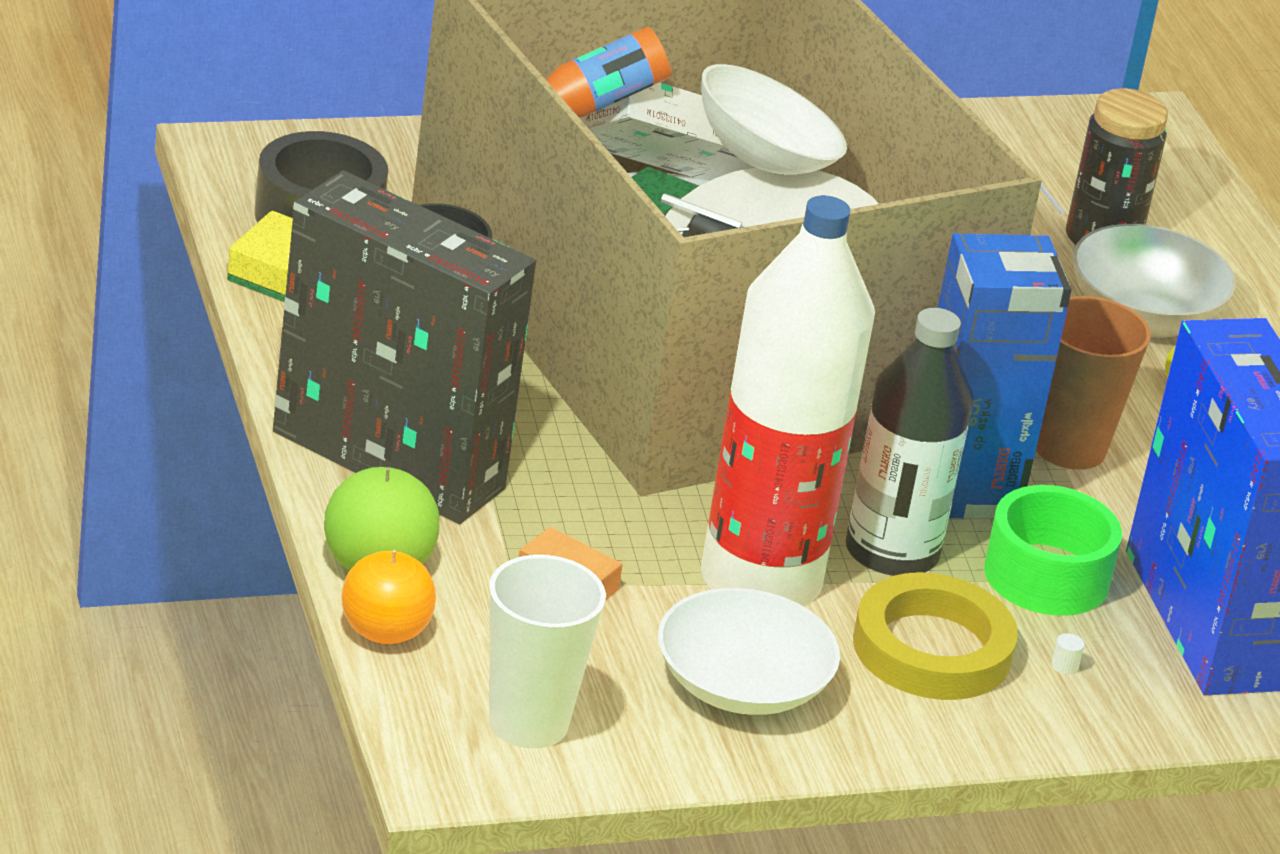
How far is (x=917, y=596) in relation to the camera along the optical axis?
2948 mm

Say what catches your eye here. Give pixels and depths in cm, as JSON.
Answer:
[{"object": "jar", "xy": [1118, 162], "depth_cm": 332.4}]

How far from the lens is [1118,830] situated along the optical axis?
3.742m

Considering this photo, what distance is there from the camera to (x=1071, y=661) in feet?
9.574

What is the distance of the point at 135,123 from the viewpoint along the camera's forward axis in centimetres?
352.2

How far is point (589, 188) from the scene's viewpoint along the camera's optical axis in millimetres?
3019

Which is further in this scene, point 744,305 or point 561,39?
point 561,39

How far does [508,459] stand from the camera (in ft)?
9.845

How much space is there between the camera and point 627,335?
3.005 m

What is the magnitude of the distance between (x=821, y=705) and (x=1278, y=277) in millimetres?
731

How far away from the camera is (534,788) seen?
275.1 centimetres

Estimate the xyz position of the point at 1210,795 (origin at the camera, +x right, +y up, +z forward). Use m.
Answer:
(0.519, -0.335, 3.800)

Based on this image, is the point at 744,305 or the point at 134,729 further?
the point at 134,729

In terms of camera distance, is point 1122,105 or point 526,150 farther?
point 1122,105

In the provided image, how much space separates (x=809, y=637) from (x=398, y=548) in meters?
0.290

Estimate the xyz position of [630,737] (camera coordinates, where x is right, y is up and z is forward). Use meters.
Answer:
(-0.006, -0.209, 2.807)

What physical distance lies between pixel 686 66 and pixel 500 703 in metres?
0.761

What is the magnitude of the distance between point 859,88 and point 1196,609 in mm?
544
